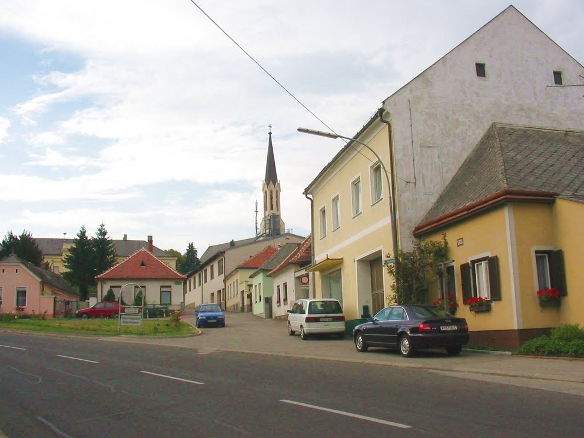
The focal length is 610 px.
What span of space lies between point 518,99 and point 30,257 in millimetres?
57713

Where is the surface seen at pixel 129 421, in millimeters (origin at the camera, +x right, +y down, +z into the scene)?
(-2269, 2828, 8482)

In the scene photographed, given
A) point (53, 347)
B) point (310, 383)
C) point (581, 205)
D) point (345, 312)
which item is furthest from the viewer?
point (345, 312)

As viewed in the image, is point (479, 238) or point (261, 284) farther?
point (261, 284)

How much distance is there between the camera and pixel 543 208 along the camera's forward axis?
16.6 metres

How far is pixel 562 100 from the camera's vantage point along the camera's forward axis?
2335 cm

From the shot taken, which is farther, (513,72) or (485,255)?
(513,72)

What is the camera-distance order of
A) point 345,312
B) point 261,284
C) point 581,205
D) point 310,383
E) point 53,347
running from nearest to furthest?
point 310,383 < point 581,205 < point 53,347 < point 345,312 < point 261,284

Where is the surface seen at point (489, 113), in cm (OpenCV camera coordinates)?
(740, -393, 2271)

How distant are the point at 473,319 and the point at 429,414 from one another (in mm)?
10491

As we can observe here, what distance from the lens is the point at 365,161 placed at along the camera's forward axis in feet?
80.8

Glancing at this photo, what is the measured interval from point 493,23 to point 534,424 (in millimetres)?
19165

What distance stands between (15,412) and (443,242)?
13.9 metres

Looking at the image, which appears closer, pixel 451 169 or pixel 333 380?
pixel 333 380

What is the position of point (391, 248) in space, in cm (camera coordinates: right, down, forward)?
(360, 108, 2203)

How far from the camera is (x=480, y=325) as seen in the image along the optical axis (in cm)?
1764

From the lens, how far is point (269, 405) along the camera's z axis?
919 cm

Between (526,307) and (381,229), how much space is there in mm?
7764

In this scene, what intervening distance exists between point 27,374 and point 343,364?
748 centimetres

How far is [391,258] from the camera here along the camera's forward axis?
21.5 m

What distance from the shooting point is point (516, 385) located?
35.4 feet

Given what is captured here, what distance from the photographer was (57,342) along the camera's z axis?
2391cm

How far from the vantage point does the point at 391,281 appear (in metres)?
22.2
